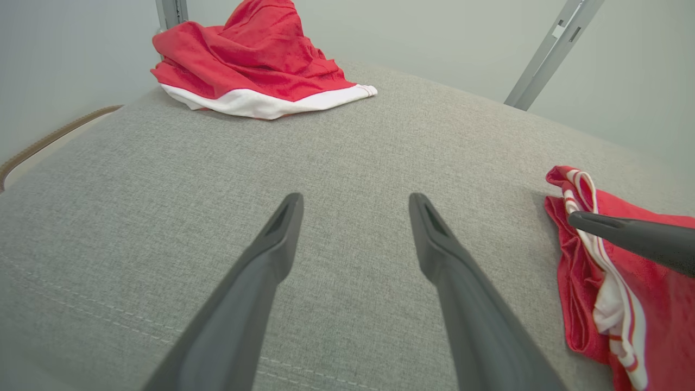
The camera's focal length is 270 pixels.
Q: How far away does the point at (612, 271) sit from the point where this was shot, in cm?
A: 18.1 centimetres.
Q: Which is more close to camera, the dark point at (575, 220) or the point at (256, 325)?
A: The point at (256, 325).
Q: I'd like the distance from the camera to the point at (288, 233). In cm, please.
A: 8.5 centimetres.
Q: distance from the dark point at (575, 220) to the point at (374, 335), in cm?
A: 16.5 centimetres.
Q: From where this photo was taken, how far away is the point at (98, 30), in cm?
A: 49.6 centimetres.
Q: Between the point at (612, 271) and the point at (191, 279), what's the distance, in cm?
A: 28.9 centimetres.
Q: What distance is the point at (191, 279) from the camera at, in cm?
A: 16.3 centimetres.
